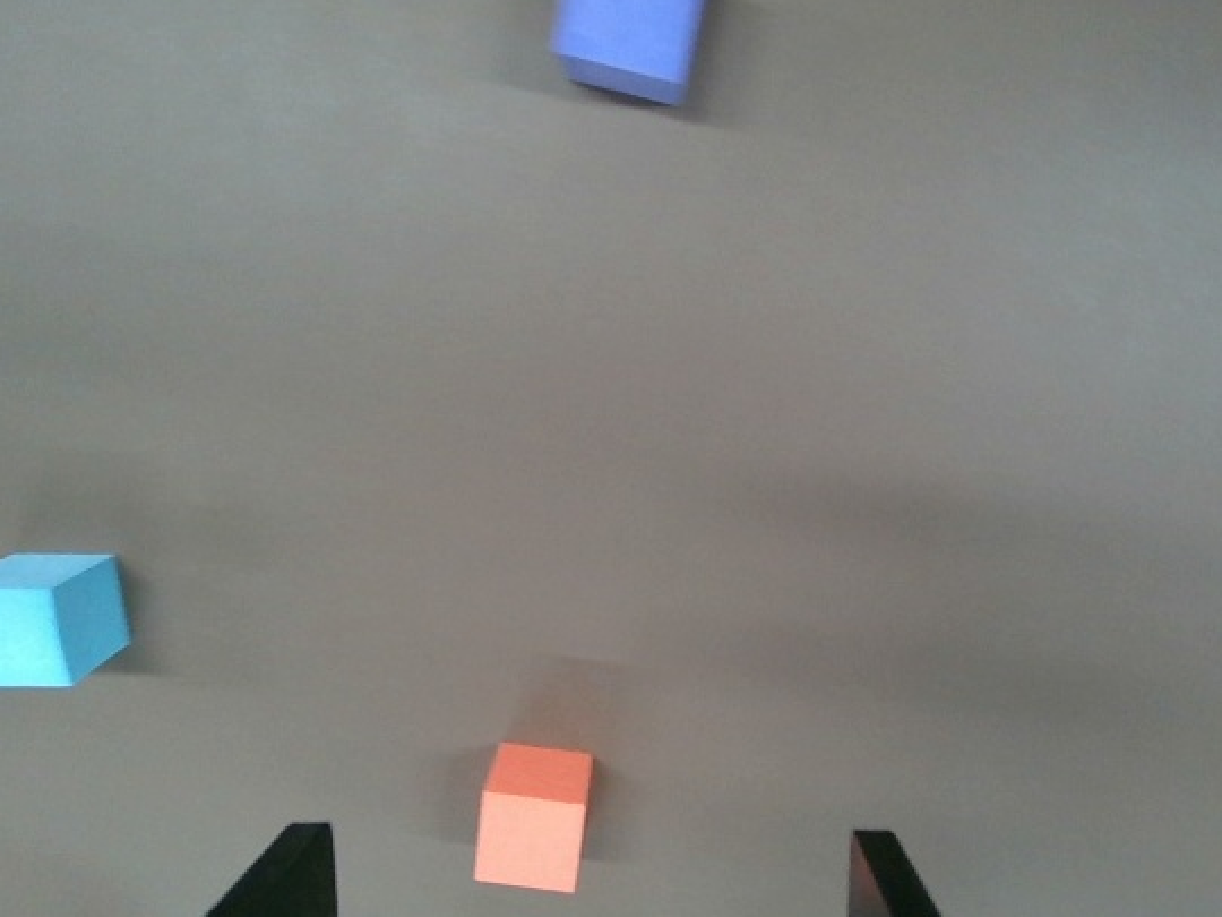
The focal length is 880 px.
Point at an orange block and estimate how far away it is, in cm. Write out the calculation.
Location: (539, 789)
Edge pixels: (523, 887), (541, 747)
Size in pixels = sqrt((541 - 523)**2 + (887 - 747)**2) = 141 px
True size ~ 8.4 cm
Distance from the camera = focal length * true size / size in pixels = 880 * 8.4 / 141 = 52.4 cm
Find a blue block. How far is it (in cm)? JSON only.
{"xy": [35, 619], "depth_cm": 48.0}
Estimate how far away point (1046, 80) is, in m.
0.46
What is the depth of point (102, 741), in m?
0.57
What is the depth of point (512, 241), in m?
0.48
